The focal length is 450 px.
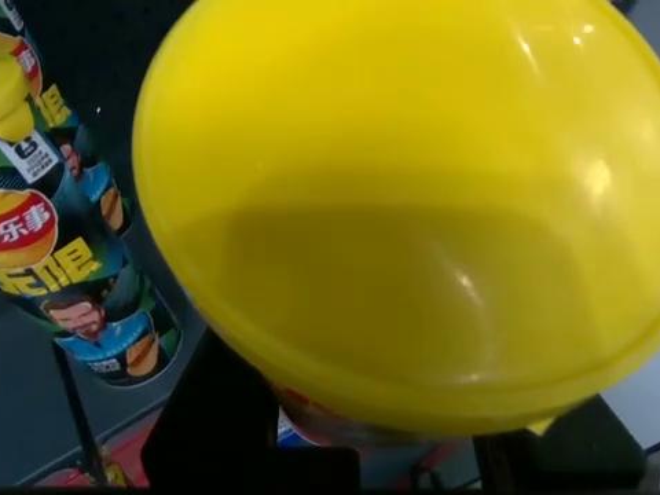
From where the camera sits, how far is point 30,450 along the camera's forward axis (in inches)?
11.12

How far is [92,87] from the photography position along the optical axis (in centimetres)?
43.4

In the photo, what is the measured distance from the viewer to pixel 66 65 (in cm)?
41.1

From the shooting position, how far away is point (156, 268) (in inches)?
14.27

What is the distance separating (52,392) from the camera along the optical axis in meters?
0.306

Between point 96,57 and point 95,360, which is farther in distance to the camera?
point 96,57

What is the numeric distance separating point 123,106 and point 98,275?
0.304 meters

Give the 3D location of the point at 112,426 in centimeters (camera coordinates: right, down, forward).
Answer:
(-14.1, 11.6, 28.8)

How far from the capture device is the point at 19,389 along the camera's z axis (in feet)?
1.017

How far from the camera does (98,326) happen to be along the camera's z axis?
239mm

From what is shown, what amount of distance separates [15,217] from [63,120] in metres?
0.158

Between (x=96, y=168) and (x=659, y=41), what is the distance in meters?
0.625

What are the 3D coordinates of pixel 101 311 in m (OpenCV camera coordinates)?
(-0.119, 0.033, 0.233)

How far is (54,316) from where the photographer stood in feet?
0.727

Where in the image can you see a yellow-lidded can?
(429, 234)

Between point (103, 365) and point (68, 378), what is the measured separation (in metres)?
0.069

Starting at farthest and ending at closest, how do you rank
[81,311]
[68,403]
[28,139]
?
[68,403] → [81,311] → [28,139]
